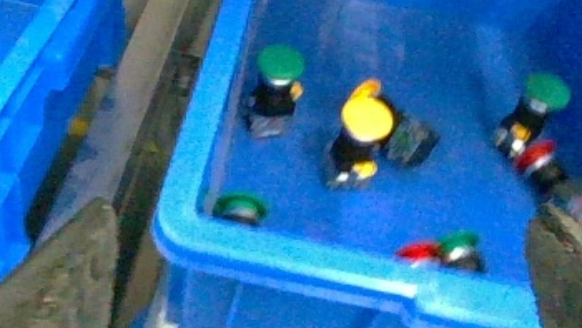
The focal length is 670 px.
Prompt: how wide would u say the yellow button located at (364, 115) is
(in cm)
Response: 3.8 centimetres

